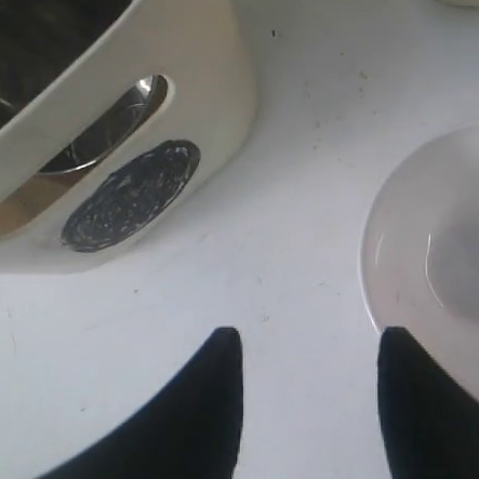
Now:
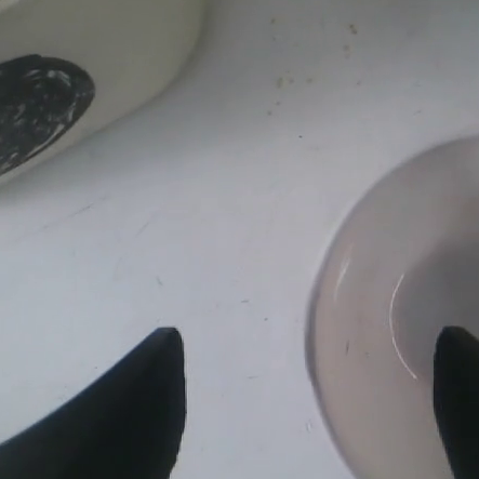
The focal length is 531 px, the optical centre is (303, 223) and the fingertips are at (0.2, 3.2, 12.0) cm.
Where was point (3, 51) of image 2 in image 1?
[154, 142]
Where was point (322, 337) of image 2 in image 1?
[376, 292]
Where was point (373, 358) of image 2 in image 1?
[418, 302]
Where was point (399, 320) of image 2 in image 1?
[433, 272]
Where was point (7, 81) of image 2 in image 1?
[155, 159]
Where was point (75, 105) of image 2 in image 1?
[189, 167]
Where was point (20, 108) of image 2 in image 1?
[160, 175]
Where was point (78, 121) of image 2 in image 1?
[191, 178]
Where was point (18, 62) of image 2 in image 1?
[161, 146]
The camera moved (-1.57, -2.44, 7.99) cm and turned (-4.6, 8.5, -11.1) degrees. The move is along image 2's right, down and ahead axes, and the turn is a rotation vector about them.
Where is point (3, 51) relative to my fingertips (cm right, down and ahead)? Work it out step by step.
Same point in image 1: (154, 142)
Lens distortion: small
With the camera's turn undone = (154, 142) rotated by (4.6, -8.5, 11.1) degrees = (86, 55)
Shift in x = 86 - 3 = 83 px
Pixels from centre = 86 - 303 = -217 px
Depth = (focal length * move right - pixels from centre * move ahead) / shift = (531 * (-1.57) - (-217) * 7.99) / 83 = (-833.67 - (-1733.83)) / 83 = 900.16 / 83 = 10.8 cm
Right of the camera = (x - centre x) * depth / focal length = (3 - 303) * 10.8 / 531 = -6.1 cm
Down from the camera = (y - centre y) * depth / focal length = (51 - 223) * 10.8 / 531 = -3.5 cm
From the fingertips = (right, down, depth) - fingertips = (-6.1, -3.5, 10.8) - (0.2, 3.2, 12.0) = (-6.3, -6.7, -1.2) cm
Would the fingertips close on that exact spot? no
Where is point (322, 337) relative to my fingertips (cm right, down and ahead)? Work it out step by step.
Same point in image 1: (376, 292)
Lens distortion: small
With the camera's turn undone = (376, 292) rotated by (4.6, -8.5, 11.1) degrees = (287, 254)
Shift in y = 254 - 337 = -83 px
Pixels from centre = 254 - 223 = 31 px
Depth = (focal length * move down - pixels from centre * move ahead) / shift = (531 * (-2.44) - 31 * 7.99) / (-83) = (-1295.64 - 247.69) / (-83) = -1543.33 / (-83) = 18.6 cm
Right of the camera = (x - centre x) * depth / focal length = (322 - 303) * 18.6 / 531 = 0.7 cm
Down from the camera = (y - centre y) * depth / focal length = (337 - 223) * 18.6 / 531 = 4.0 cm
From the fingertips = (right, down, depth) - fingertips = (0.7, 4.0, 18.6) - (0.2, 3.2, 12.0) = (0.5, 0.8, 6.6) cm
Would the fingertips close on that exact spot? no
